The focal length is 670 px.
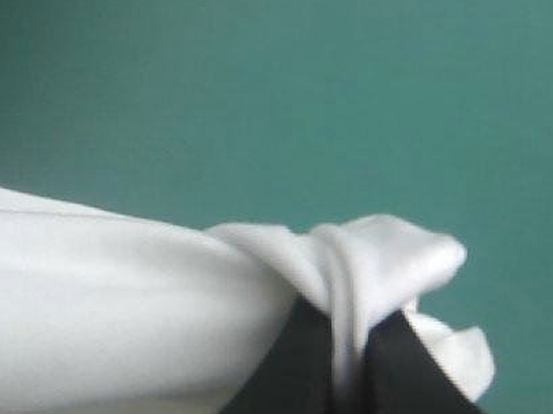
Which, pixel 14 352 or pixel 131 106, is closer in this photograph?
pixel 14 352

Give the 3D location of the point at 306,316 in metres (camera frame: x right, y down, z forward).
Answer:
(0.005, 0.017, 0.106)

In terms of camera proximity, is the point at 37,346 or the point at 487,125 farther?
the point at 487,125

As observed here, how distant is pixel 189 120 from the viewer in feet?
0.788

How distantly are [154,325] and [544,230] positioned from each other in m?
0.183

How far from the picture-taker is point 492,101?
0.919ft

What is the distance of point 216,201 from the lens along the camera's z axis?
0.773 ft

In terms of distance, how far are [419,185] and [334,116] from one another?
43 mm

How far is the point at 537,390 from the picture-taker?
0.823 ft

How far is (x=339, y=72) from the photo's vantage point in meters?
0.262

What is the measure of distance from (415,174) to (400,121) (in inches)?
0.89

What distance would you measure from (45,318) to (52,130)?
0.300 feet

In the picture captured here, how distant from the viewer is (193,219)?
0.760ft

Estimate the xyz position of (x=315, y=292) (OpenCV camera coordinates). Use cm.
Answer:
(0.7, 1.4, 11.4)

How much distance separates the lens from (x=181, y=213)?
0.231m

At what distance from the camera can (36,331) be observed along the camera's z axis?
15.3 centimetres

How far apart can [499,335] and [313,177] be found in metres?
0.093

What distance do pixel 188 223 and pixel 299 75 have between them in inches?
2.89

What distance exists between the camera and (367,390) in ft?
0.307

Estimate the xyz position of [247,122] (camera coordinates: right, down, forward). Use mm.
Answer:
(-10, -31, 246)

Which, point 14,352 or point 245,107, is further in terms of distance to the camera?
point 245,107
